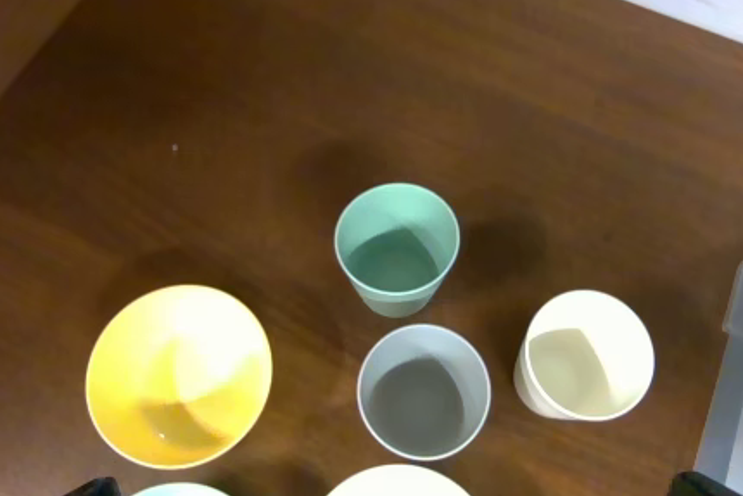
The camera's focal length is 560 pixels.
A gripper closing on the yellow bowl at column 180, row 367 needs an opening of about 11.9 cm.
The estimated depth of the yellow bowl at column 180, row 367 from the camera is 40.4 cm.
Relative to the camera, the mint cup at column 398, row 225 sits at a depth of 40.0 cm.
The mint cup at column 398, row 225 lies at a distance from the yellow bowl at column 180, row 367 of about 18.7 cm.
